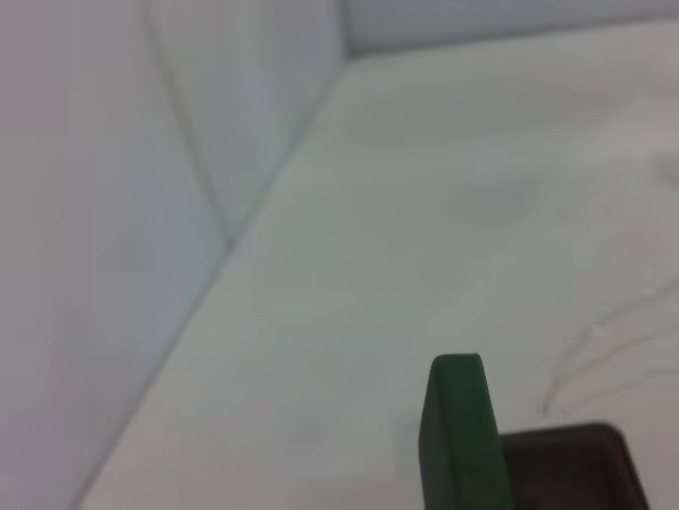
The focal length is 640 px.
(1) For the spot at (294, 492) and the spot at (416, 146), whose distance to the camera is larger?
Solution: spot at (416, 146)
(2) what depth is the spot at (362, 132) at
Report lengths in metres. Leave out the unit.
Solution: 0.678
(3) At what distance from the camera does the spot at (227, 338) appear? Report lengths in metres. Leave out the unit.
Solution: 0.461
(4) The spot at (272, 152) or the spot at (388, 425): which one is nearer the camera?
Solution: spot at (388, 425)
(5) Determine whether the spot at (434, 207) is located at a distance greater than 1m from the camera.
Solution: no
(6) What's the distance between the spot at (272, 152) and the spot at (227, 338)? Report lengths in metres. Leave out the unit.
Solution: 0.233
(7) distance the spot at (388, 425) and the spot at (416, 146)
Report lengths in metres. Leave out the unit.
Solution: 0.334
